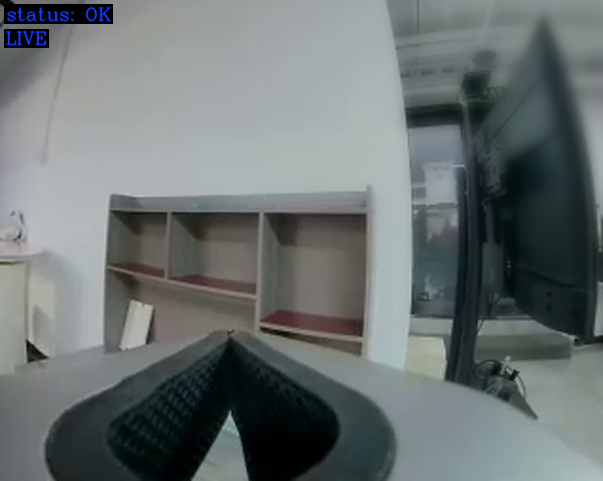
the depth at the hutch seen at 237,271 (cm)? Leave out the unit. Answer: 86.5
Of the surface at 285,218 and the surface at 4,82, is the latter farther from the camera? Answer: Yes
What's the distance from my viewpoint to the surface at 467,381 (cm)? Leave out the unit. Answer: 101.5
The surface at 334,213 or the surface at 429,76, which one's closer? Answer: surface at 334,213
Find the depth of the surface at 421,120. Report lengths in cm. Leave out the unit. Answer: 328.2
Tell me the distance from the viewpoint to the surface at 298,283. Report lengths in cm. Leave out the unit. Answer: 80.6
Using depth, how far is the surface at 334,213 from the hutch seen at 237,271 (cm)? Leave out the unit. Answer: 37.6
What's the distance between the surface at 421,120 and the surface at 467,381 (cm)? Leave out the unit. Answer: 310.7
